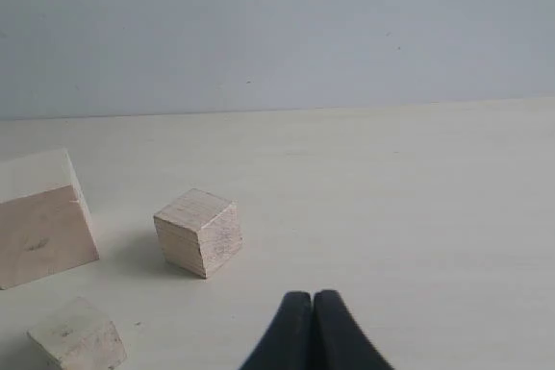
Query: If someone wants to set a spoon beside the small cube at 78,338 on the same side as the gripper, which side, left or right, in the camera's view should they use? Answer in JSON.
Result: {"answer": "right"}
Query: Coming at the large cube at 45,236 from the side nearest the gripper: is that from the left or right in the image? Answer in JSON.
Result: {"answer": "right"}
